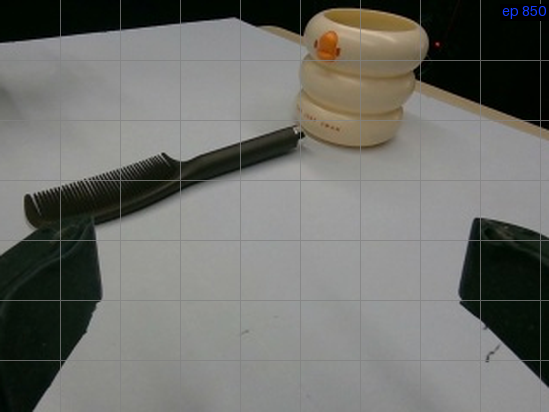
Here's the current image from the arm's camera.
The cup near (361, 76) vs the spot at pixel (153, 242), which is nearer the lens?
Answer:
The spot at pixel (153, 242).
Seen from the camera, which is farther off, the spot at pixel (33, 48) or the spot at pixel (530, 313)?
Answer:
The spot at pixel (33, 48).
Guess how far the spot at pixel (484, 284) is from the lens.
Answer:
About 8.5 cm.
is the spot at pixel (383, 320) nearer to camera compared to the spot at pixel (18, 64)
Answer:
Yes.
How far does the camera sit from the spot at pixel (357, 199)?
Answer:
About 28.5 cm.
